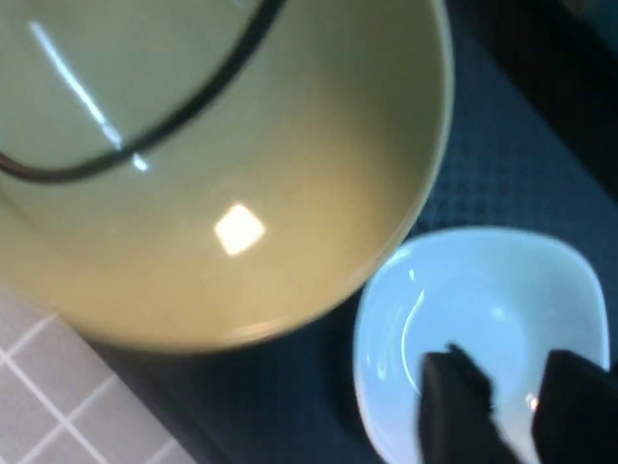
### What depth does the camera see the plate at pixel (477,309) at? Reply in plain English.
I'd say 323 mm.

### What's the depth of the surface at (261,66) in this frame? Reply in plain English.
I'd estimate 323 mm.

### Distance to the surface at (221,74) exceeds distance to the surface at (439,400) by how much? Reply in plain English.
I'd say 228 mm.

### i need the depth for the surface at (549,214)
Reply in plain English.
Around 336 mm.

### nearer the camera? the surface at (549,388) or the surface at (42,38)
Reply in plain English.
That's the surface at (549,388).

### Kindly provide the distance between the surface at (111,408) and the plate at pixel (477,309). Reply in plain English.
Estimated: 211 mm.

